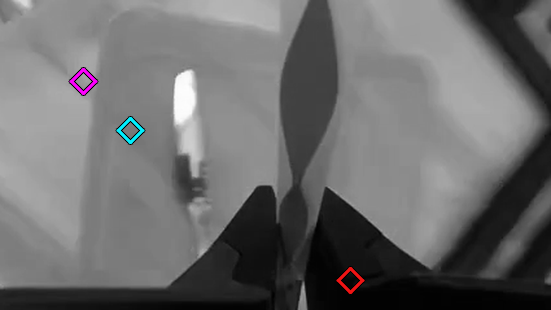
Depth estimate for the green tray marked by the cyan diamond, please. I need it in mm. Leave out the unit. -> 260
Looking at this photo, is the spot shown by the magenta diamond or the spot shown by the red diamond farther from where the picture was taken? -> spot shown by the magenta diamond
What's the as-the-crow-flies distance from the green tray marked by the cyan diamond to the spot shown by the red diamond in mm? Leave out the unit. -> 225
